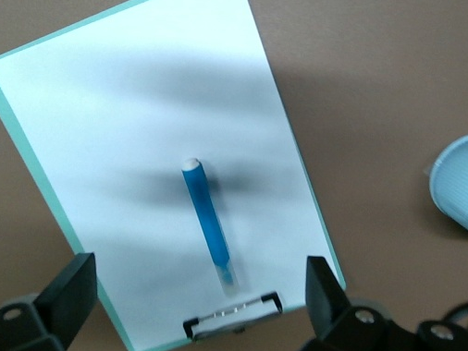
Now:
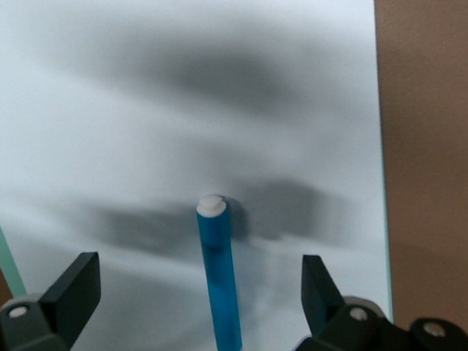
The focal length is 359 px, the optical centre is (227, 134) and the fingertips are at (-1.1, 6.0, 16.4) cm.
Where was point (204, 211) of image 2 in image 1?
[186, 168]
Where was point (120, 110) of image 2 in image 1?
[126, 115]
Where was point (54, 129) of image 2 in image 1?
[88, 135]
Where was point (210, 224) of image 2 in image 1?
[191, 175]
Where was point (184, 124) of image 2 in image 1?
[165, 117]
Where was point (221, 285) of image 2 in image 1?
[206, 214]
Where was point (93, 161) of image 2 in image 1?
[115, 150]
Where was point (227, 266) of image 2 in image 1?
[207, 202]
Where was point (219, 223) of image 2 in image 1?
[197, 174]
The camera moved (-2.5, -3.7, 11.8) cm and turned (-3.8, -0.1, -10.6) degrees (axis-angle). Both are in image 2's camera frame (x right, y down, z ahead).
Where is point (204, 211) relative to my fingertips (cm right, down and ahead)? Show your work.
Same point in image 1: (186, 168)
Lens distortion: small
With the camera's turn undone = (186, 168) rotated by (3.8, 0.1, 10.6) degrees = (183, 136)
Shift in y = 136 - 211 = -75 px
Pixels from centre = 136 - 134 = 2 px
Depth = (focal length × move down - pixels from centre × move ahead) / shift = (359 × (-3.7) - 2 × 11.8) / (-75) = (-1328.3 - 23.6) / (-75) = -1351.9 / (-75) = 18.0 cm
Right of the camera = (x - centre x) × depth / focal length = (204 - 227) × 18.0 / 359 = -1.2 cm
Down from the camera = (y - centre y) × depth / focal length = (211 - 134) × 18.0 / 359 = 3.9 cm
Offset = (right, down, depth) - fingertips = (-1.2, 3.9, 18.0) - (-1.1, 6.0, 16.4) = (-0.1, -2.1, 1.6) cm
Between the fingers? no
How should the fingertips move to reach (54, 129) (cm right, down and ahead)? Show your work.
Same point in image 1: (88, 135)
Lens distortion: small
With the camera's turn undone = (88, 135) rotated by (3.8, 0.1, 10.6) degrees = (93, 86)
Shift in y = 86 - 129 = -43 px
Pixels from centre = 86 - 134 = -48 px
Depth = (focal length × move down - pixels from centre × move ahead) / shift = (359 × (-3.7) - (-48) × 11.8) / (-43) = (-1328.3 - (-566.4)) / (-43) = -761.9 / (-43) = 17.7 cm
Right of the camera = (x - centre x) × depth / focal length = (54 - 227) × 17.7 / 359 = -8.5 cm
Down from the camera = (y - centre y) × depth / focal length = (129 - 134) × 17.7 / 359 = -0.2 cm
Offset = (right, down, depth) - fingertips = (-8.5, -0.2, 17.7) - (-1.1, 6.0, 16.4) = (-7.4, -6.2, 1.3) cm
Between the fingers? no
